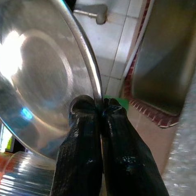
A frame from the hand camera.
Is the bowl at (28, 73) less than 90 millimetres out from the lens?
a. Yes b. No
b. No
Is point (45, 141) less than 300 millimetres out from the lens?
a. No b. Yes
b. Yes
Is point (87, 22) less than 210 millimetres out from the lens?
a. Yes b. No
b. No
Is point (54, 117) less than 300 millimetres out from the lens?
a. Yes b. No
a. Yes
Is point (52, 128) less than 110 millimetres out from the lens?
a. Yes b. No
b. No
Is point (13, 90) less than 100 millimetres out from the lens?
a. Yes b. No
b. No
